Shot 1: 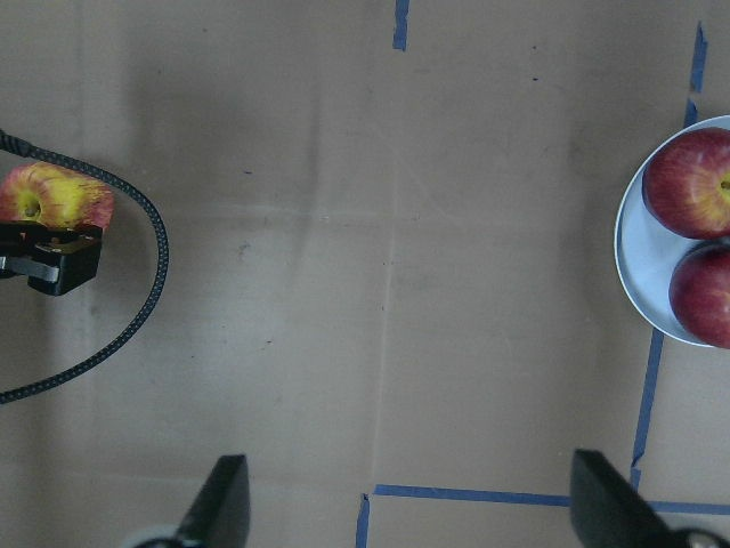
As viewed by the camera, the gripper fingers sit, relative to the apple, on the left.
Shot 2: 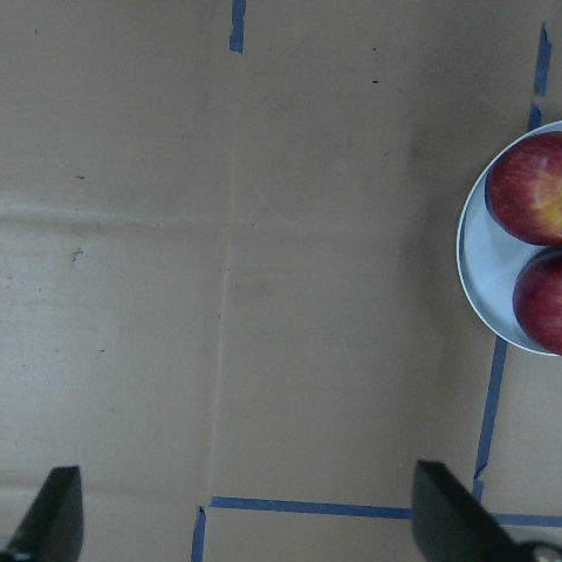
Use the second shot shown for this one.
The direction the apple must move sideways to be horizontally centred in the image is left.
